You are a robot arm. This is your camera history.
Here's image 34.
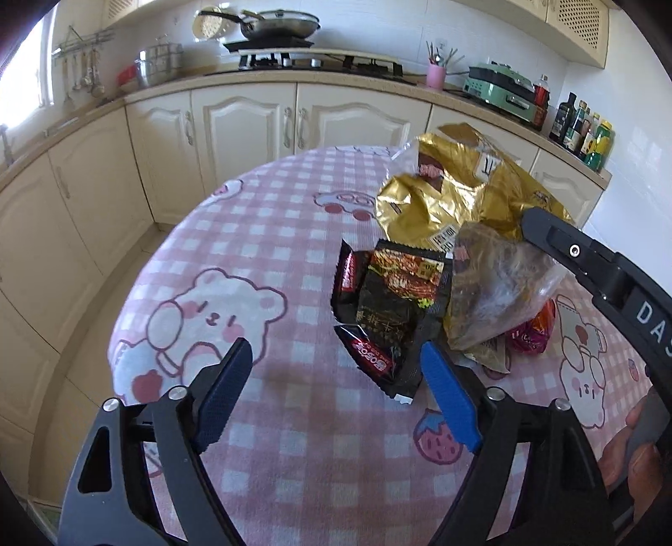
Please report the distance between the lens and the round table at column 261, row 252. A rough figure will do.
18 centimeters
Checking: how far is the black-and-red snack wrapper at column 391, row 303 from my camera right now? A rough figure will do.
13 centimeters
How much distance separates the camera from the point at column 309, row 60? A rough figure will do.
70 centimeters
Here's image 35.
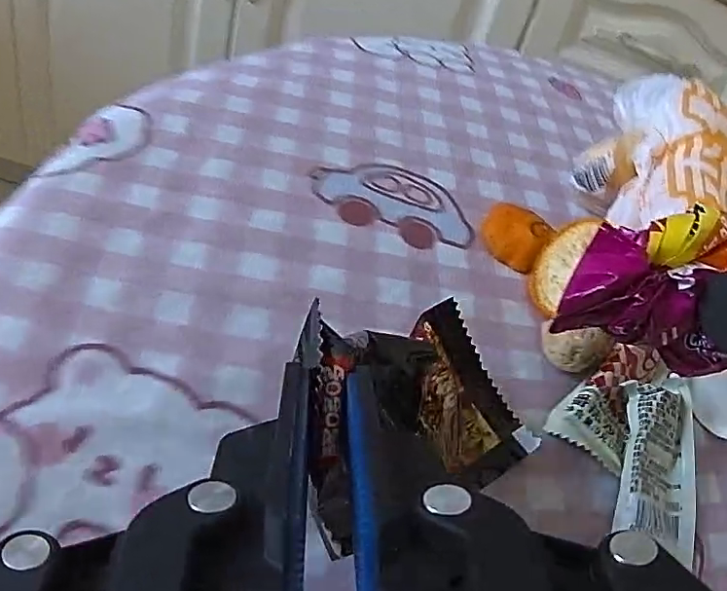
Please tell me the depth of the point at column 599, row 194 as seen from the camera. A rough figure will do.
26 centimeters
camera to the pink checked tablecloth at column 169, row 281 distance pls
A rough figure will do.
19 centimeters
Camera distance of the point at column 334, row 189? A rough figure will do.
24 centimeters
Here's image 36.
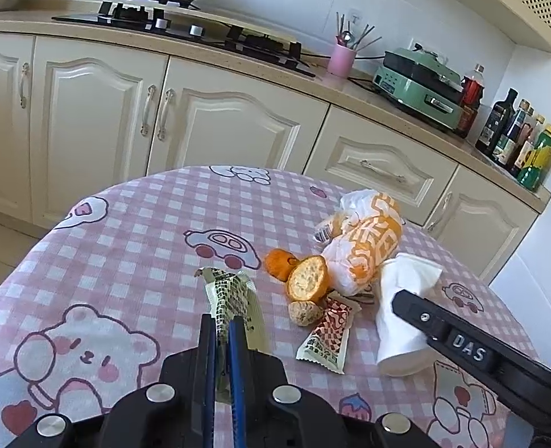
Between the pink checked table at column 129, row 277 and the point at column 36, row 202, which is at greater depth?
The point at column 36, row 202
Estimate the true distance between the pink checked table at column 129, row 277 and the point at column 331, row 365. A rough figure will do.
16 centimeters
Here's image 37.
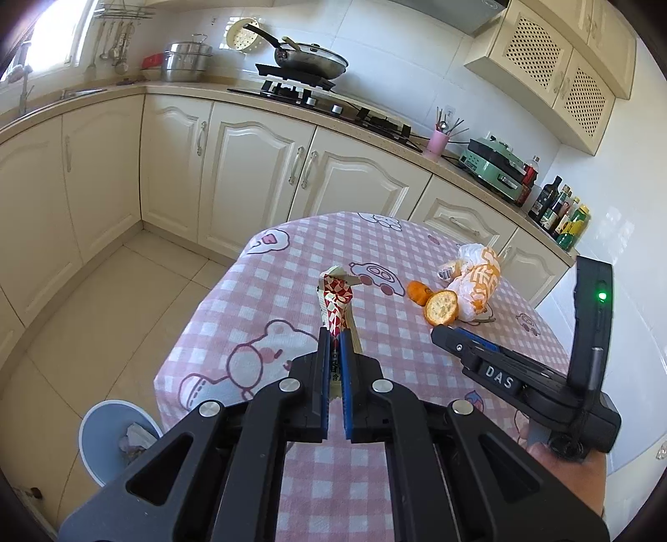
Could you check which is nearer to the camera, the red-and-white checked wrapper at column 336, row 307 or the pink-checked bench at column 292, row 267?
The red-and-white checked wrapper
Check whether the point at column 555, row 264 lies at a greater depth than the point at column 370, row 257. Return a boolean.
True
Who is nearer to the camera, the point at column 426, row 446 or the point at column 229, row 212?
The point at column 426, row 446
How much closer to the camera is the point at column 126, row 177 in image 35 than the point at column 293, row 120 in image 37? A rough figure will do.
51 centimeters
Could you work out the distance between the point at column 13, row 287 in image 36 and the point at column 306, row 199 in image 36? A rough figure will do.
33 centimeters
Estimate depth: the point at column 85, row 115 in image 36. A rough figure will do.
82 centimeters
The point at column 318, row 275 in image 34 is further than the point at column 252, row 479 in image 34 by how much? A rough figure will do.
9 centimeters
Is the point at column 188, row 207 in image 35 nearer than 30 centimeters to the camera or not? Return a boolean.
True
